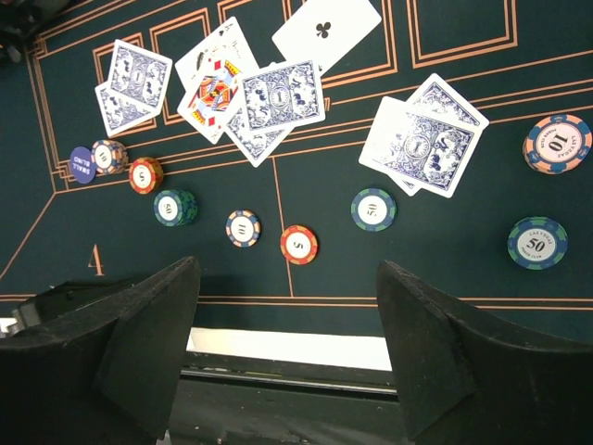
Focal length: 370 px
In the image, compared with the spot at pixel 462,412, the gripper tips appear higher.
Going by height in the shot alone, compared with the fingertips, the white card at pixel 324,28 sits higher.
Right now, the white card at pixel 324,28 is 0.273 metres from the gripper tips.
